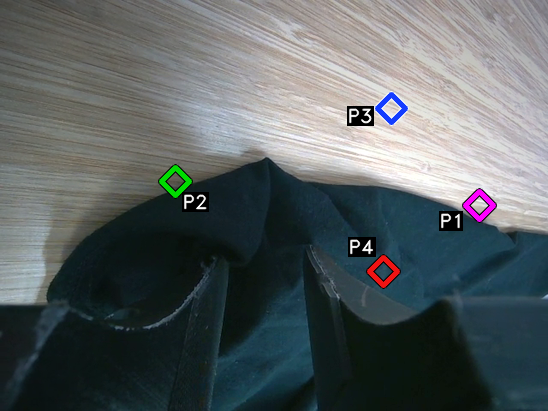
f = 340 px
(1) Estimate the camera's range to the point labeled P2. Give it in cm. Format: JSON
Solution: {"result_cm": 12.5}
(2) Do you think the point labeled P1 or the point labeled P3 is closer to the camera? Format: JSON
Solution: {"result": "point labeled P3"}
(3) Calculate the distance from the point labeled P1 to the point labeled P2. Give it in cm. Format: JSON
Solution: {"result_cm": 25.9}
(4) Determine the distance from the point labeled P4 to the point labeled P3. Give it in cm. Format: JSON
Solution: {"result_cm": 11.2}
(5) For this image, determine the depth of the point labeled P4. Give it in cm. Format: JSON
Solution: {"result_cm": 22.8}
